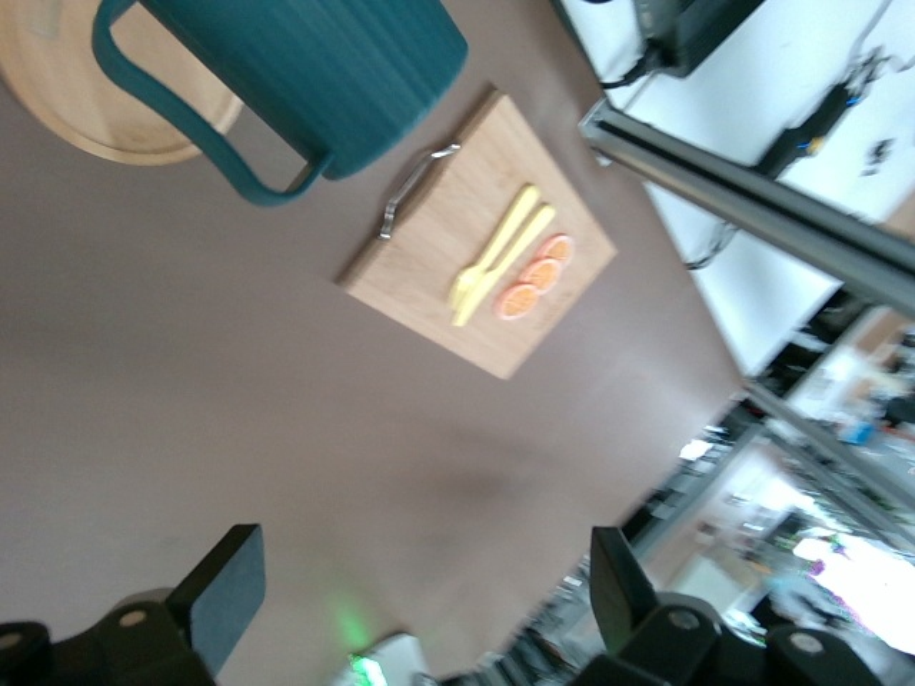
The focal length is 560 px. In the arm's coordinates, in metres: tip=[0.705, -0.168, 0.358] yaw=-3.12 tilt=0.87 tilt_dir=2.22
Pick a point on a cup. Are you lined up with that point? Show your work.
Cup: at (308, 73)
Going straight down, the gripper lands at: (149, 154)
Error right in the picture: about 0.032 m
Error up in the picture: about 0.104 m
Picture right, in the arm's axes = (cos(yaw), sin(yaw)) = (cos(-3.12), sin(-3.12)) = (-1.000, -0.022)
Picture up, in the arm's axes = (-sin(yaw), cos(yaw)) = (0.022, -1.000)
Move = error right * picture right + error up * picture up = 0.032 * (-1.000, -0.022) + 0.104 * (0.022, -1.000) = (-0.030, -0.105) m
Target = tip + move = (0.705, -0.168) + (-0.030, -0.105) = (0.675, -0.273) m
Length of the move = sqrt((-0.030)^2 + (-0.105)^2) = 0.109 m
Lined up (within 0.02 m)? 0.109 >= 0.02, so no
